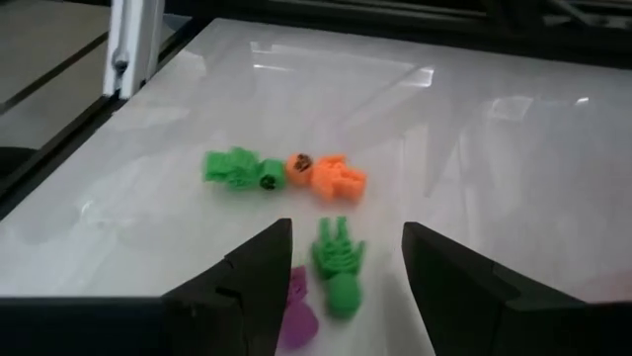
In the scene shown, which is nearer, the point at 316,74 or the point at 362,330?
the point at 362,330

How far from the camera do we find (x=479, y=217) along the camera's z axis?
135 mm

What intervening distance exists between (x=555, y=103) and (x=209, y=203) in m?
0.20

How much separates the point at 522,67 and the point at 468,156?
0.10 meters

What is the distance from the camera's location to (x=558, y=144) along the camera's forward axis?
0.537 feet

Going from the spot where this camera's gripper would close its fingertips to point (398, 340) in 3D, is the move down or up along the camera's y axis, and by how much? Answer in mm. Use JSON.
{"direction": "down", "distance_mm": 34}

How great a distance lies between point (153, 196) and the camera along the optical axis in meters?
0.14

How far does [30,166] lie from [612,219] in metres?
0.26

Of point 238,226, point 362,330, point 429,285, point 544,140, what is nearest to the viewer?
point 429,285

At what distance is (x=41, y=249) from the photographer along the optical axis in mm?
126

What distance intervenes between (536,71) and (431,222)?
0.498ft

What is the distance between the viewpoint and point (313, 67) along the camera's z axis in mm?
211

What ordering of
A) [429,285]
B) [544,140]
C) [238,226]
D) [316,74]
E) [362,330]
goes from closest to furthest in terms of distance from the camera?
[429,285] < [362,330] < [238,226] < [544,140] < [316,74]

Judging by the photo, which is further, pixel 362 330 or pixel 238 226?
pixel 238 226

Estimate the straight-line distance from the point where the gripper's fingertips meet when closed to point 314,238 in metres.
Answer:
0.02

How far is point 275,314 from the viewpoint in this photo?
0.274 feet

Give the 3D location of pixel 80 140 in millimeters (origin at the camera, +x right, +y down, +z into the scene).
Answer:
(-124, -20, 166)

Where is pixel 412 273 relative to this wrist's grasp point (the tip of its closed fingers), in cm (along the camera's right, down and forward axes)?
(1.8, 1.0, -1.3)

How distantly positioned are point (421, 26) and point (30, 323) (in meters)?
0.25

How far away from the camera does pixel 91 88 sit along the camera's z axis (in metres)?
1.22

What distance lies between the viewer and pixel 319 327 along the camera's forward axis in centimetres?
10.6

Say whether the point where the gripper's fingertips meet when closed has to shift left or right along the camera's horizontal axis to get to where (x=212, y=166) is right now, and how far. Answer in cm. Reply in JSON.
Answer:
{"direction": "left", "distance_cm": 5.4}

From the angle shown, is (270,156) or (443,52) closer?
(270,156)

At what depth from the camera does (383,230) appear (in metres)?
0.13

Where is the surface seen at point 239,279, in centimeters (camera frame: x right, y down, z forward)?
(-1.6, 2.0, 6.5)

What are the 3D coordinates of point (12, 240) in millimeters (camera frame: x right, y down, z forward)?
(-123, 25, 128)

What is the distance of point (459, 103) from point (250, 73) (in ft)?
0.43
